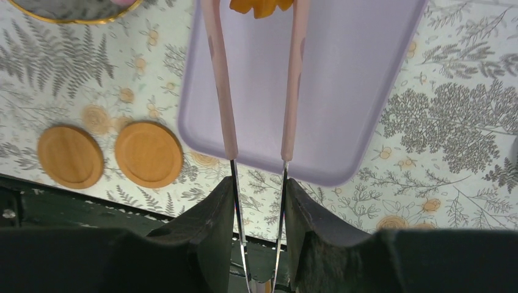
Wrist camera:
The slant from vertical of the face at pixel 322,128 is 89 deg.
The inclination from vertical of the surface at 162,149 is 89 deg.
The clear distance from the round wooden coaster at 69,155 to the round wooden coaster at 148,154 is 2.1 cm.
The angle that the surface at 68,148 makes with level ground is 1 deg.
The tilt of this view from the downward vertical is 19 deg.
